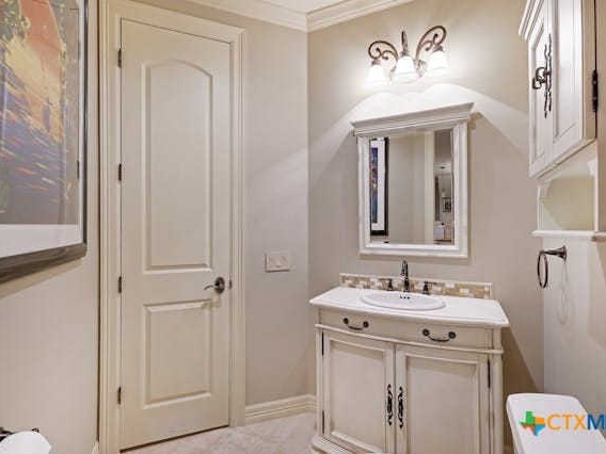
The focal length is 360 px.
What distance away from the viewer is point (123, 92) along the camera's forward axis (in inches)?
80.4

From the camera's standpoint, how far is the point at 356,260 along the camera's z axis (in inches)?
95.4

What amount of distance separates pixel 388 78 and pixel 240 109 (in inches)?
38.5

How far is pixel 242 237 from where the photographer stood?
2342 mm

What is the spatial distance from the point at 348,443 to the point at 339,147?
1.80 m

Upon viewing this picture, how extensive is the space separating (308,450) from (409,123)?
2031 millimetres

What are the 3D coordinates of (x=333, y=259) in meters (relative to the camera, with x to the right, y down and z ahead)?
(0.21, 0.23, 2.50)

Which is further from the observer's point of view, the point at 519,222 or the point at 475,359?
the point at 519,222

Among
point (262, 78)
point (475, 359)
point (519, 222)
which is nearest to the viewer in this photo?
point (475, 359)

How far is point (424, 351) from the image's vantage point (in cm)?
168

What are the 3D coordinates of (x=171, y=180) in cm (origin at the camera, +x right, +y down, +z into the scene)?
(-80, -28, 216)

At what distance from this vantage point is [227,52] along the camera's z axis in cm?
232

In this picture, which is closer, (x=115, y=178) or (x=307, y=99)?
(x=115, y=178)

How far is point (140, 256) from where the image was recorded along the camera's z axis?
209 cm

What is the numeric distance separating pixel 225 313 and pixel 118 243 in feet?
2.50

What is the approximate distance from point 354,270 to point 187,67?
5.50 ft

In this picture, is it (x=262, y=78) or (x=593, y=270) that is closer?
(x=593, y=270)

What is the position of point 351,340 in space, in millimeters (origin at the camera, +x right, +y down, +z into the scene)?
(255, 597, 1876)

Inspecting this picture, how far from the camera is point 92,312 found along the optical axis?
1.83 meters

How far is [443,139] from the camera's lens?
7.03 feet

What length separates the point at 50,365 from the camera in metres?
1.21

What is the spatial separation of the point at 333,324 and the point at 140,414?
124 centimetres

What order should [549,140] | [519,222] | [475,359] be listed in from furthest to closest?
[519,222]
[475,359]
[549,140]
